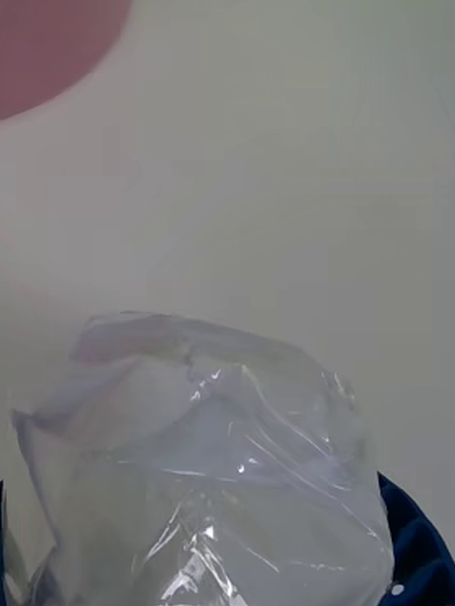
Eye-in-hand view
Can you tell if the spot at pixel 325,267 is more than 10cm away from the camera? -> Yes
Range to the spot at pixel 98,104? Give it in cm. Number only. -> 22.9
How much distance separates the camera from the spot at pixel 377,413? Give it in cm. Number only. -> 19.3
What is the distance between the camera and the spot at pixel 164,221? Give it in cm. Number only. -> 21.2
Any idea how far the spot at pixel 98,104 is from the spot at pixel 164,221? Give it in cm. Number only. -> 5.5
Now find how far the spot at pixel 203,181 is from the spot at pixel 278,148. Give it in cm. Number only. -> 3.1
